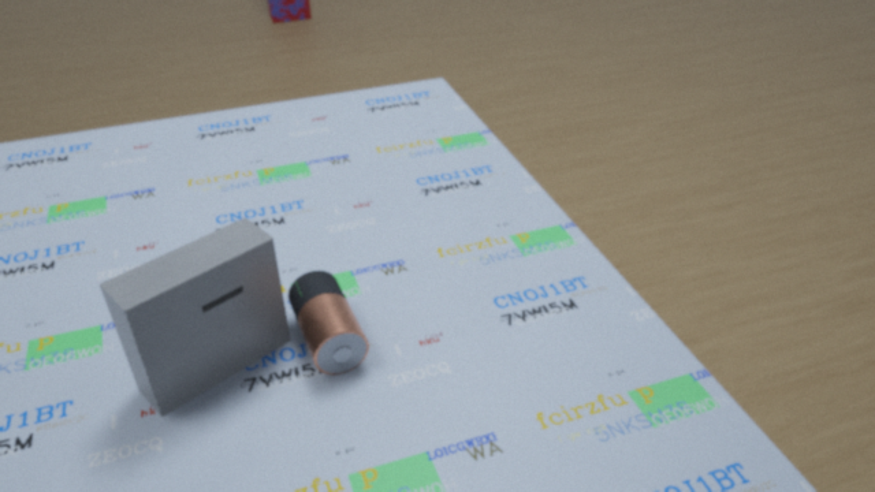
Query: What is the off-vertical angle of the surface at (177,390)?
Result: Approx. 0°
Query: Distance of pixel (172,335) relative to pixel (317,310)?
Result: Approx. 0.08 metres
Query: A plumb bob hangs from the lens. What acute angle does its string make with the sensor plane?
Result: Approx. 36°
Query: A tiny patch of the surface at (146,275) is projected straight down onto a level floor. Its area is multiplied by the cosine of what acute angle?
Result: Approx. 0°
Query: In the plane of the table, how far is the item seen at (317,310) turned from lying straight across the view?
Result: Approx. 66°
